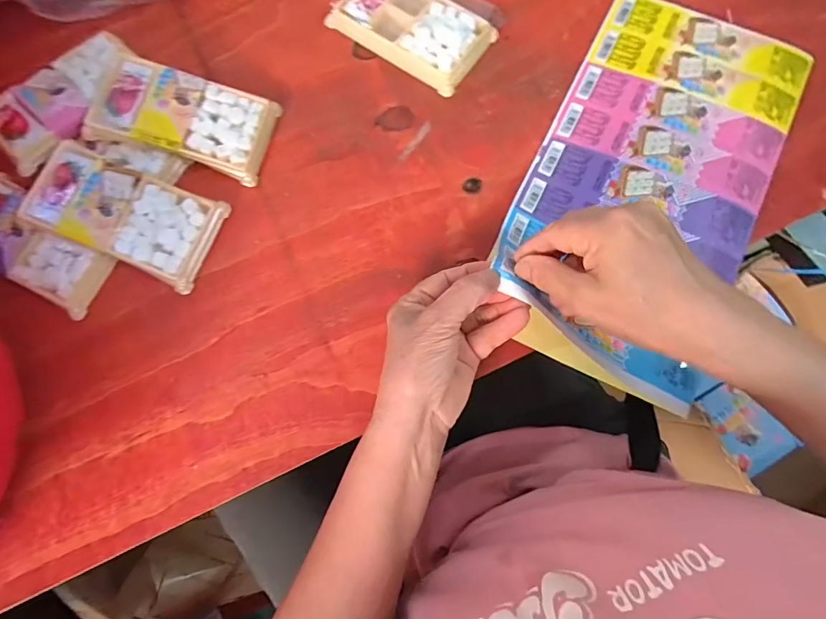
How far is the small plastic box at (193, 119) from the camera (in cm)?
34.2
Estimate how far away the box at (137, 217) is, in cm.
32.4
